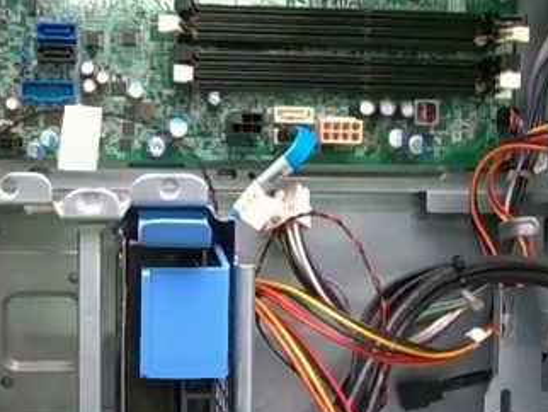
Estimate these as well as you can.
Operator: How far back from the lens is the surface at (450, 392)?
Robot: 33.8 centimeters.
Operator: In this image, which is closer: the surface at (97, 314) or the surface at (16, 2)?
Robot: The surface at (97, 314).
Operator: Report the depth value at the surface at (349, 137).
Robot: 29.9 centimeters.
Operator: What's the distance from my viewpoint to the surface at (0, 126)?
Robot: 27.3 centimeters.
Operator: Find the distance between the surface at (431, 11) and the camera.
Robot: 31.6 centimeters.
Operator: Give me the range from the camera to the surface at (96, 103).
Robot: 28.3 centimeters.
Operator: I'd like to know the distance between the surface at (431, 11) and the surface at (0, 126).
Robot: 19.7 centimeters.
